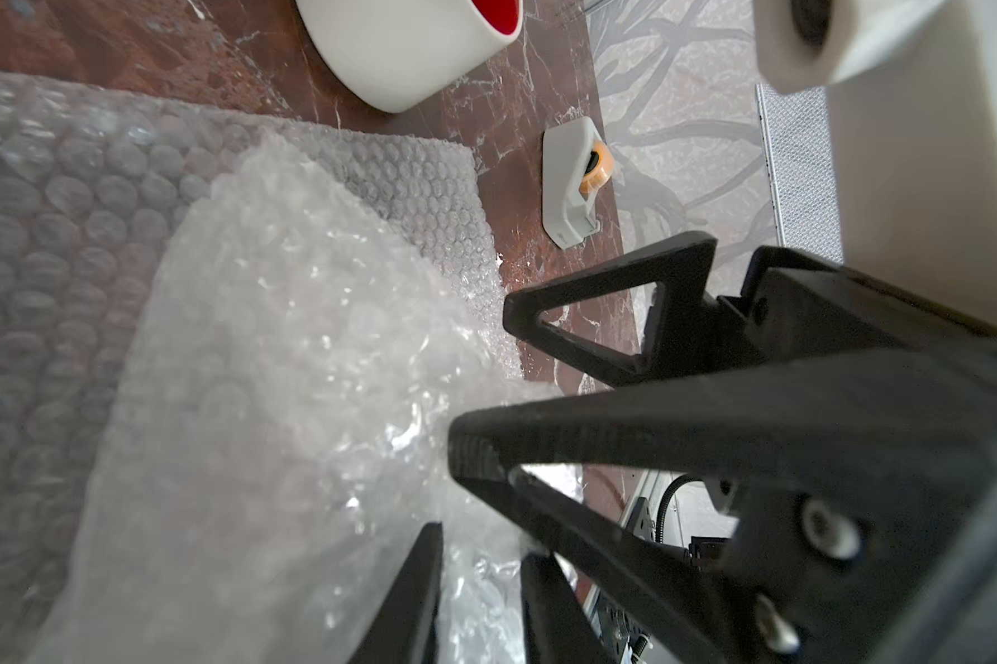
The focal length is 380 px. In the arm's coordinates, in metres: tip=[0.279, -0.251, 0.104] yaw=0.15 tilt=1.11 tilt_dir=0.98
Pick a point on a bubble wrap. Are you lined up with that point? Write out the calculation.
Bubble wrap: pixel (78, 169)
Spot straight below the gripper: (480, 538)
Offset right in the picture ≈ -0.077 m
Offset up in the picture ≈ 0.097 m
Picture right, in the arm's axes = (cos(yaw), sin(yaw)) = (cos(0.15), sin(0.15)) = (0.989, 0.149)
Picture up, in the arm's axes = (-sin(yaw), cos(yaw)) = (-0.149, 0.989)
Move = offset right × picture right + offset up × picture up = -0.077 × (0.989, 0.149) + 0.097 × (-0.149, 0.989) = (-0.091, 0.084) m
Goal = tip + move = (0.279, -0.251) + (-0.091, 0.084) = (0.188, -0.167) m
Length of the move = √((-0.091)² + 0.084²) = 0.124 m
Lined up (within 0.02 m)? 0.124 ≥ 0.02, so no
